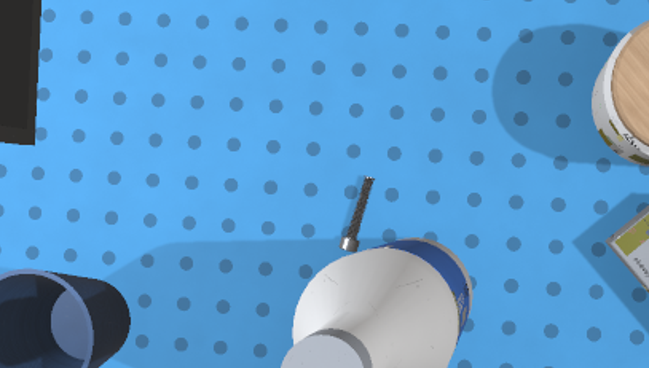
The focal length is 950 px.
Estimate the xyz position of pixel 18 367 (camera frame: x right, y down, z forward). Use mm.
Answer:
(-192, 116, 623)

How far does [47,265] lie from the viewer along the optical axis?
2.214 ft

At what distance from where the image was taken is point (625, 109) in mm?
492

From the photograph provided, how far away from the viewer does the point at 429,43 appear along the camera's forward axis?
624 mm

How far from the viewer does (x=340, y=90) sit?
2.086 feet

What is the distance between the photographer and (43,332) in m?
0.661

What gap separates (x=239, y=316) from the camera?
647 millimetres

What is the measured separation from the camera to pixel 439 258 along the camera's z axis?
52.3cm

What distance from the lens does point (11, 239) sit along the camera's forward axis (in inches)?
26.79

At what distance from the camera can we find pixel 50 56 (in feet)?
2.224
